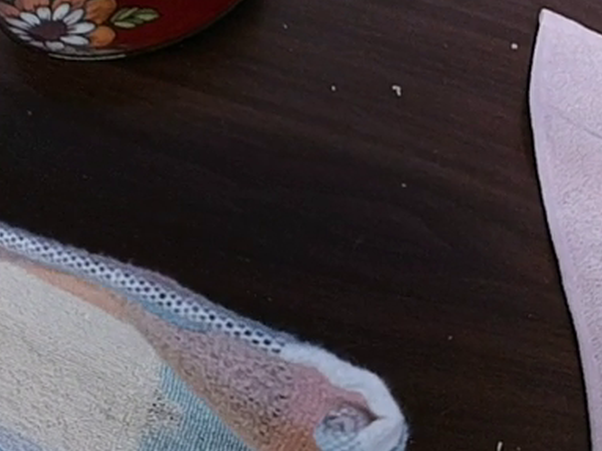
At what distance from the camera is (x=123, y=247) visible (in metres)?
0.210

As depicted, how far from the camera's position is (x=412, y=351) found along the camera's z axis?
203 millimetres

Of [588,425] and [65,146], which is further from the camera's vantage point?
[65,146]

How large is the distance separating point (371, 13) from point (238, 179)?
0.128 metres

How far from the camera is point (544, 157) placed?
24.2cm

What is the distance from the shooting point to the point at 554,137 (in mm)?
240

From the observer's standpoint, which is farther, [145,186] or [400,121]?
[400,121]

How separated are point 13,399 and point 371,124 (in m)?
0.195

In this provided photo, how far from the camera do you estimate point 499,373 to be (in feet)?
0.658

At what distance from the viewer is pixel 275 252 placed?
21.5cm

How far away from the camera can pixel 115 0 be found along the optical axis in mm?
256

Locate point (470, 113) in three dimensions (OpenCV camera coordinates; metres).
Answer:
(0.085, -0.056, 0.254)

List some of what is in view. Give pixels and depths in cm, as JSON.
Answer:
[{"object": "red flowered plate", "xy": [57, 5], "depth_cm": 25.2}, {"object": "towel", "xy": [41, 393], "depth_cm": 18.0}]

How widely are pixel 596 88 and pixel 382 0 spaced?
0.135m

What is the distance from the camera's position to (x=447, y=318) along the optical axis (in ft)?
0.685

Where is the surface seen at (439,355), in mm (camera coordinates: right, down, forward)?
(54, 52, 202)

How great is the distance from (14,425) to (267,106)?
6.92 inches

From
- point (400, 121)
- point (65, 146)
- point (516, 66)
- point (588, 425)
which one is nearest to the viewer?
point (588, 425)
